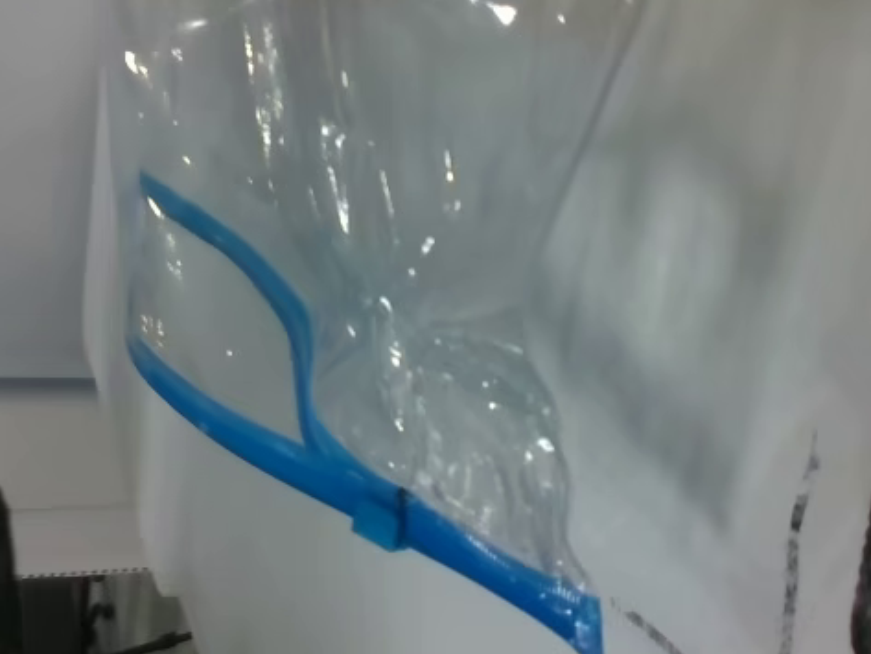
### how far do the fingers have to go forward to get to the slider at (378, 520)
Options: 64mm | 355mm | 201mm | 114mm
64mm

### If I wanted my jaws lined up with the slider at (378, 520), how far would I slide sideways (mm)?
Left 8mm

